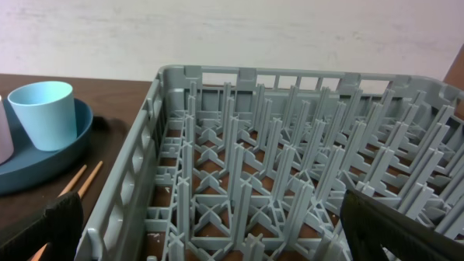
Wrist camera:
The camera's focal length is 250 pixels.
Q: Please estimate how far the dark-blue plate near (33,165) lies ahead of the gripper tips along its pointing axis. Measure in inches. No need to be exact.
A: Roughly 6 inches ahead of the tips.
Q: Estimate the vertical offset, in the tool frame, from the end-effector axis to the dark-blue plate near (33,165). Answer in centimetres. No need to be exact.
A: It's 9 centimetres down in the gripper's frame.
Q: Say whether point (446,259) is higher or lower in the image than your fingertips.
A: Point (446,259) is lower in the image.
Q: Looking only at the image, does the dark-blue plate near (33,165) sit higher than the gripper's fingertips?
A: Yes.
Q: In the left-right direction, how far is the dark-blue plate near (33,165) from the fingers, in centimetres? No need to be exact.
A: From here, 20 centimetres to the left.
